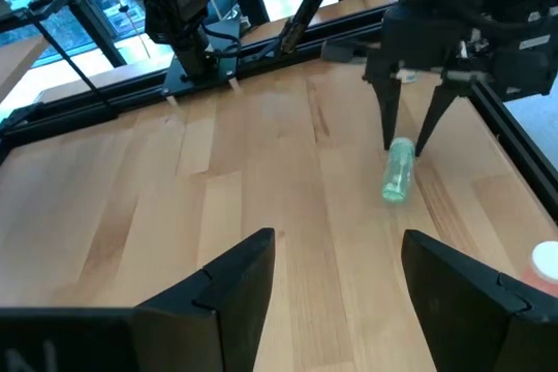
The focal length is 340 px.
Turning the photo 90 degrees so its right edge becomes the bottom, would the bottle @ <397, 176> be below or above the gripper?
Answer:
below
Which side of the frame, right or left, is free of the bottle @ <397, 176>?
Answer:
left
